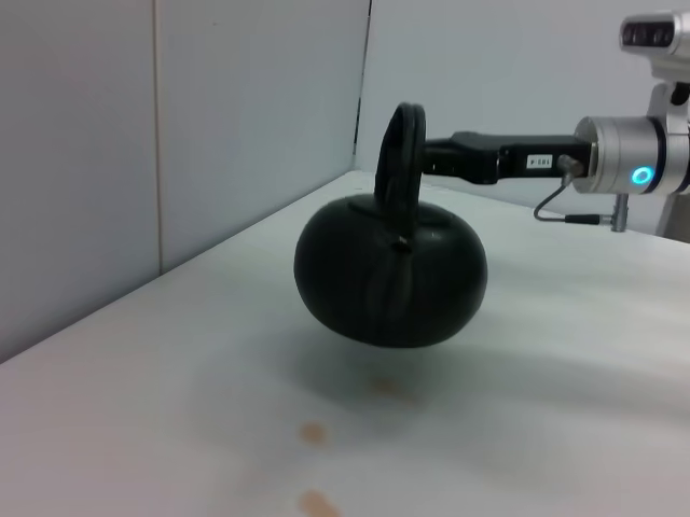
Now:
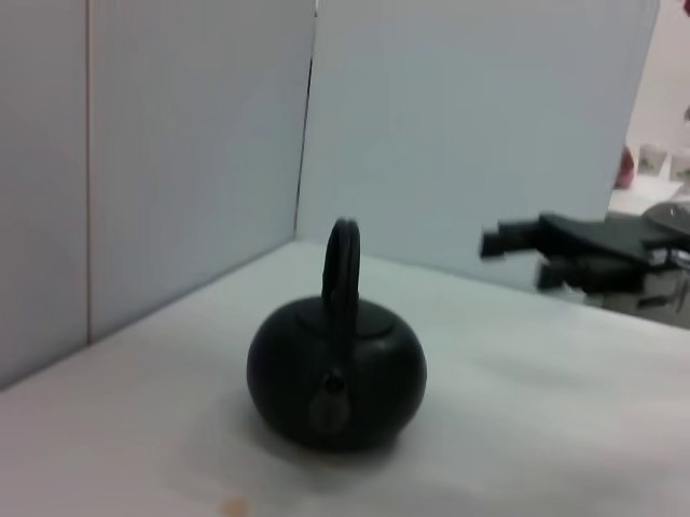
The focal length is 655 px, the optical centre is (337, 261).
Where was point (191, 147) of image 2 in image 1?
[253, 75]
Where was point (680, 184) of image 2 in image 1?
out of view
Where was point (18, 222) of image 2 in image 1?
[92, 154]
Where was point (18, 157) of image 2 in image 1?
[90, 89]
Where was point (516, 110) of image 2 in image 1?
[591, 32]
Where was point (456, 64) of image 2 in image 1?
out of view
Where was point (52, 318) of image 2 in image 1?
[125, 248]
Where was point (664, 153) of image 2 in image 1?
out of view
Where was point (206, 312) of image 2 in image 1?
[269, 244]
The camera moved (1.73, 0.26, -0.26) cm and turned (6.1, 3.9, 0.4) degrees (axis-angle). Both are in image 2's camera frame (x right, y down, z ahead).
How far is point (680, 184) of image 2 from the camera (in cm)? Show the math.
Same point in image 1: out of view, so can't triangulate
Depth ≈ 199.3 cm
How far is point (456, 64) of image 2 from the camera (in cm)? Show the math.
Same point in image 1: out of view, so can't triangulate
Depth ≈ 78.1 cm
